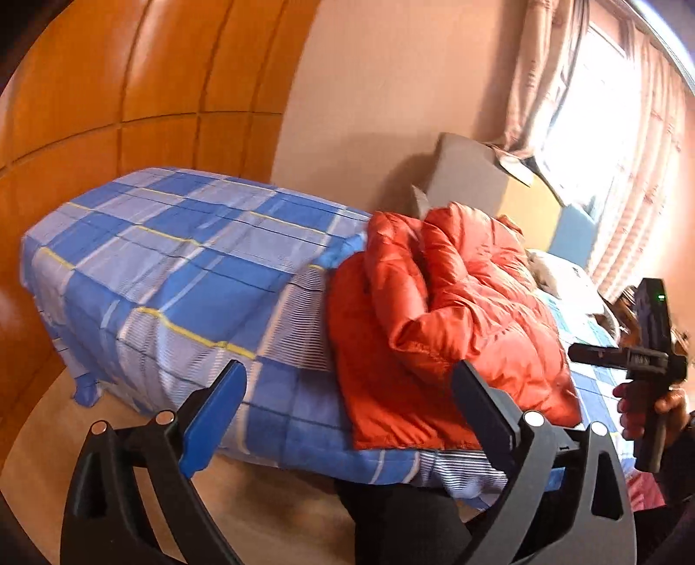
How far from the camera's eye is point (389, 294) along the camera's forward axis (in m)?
0.226

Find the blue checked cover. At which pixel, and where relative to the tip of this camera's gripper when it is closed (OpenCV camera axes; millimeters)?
[183,261], offset (-228, -78, 191)

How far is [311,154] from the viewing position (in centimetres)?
150.3

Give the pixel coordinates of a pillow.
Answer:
(565, 278)

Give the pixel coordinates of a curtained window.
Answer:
(608,131)

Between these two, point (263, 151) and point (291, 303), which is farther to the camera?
point (263, 151)

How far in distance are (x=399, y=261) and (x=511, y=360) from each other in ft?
0.454

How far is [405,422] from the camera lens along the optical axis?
206 millimetres

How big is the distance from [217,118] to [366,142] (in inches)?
33.80

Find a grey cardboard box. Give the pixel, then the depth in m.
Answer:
(474, 178), 1.116 m

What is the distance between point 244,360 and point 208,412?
0.572ft

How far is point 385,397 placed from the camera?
0.218 meters

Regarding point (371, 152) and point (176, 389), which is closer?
point (176, 389)

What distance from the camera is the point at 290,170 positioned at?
1.588m

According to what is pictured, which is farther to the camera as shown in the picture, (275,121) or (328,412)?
(275,121)

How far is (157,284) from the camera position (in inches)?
10.74

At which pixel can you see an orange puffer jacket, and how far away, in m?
[452,313], 0.197 m

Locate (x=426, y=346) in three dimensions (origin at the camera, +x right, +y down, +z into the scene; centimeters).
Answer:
(5.8, 4.0, 19.0)

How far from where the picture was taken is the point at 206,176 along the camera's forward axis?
23.89 inches

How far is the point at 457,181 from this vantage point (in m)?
1.130

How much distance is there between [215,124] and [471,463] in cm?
131.0

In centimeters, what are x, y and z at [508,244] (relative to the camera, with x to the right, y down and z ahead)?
(21.2, -6.2, 30.3)
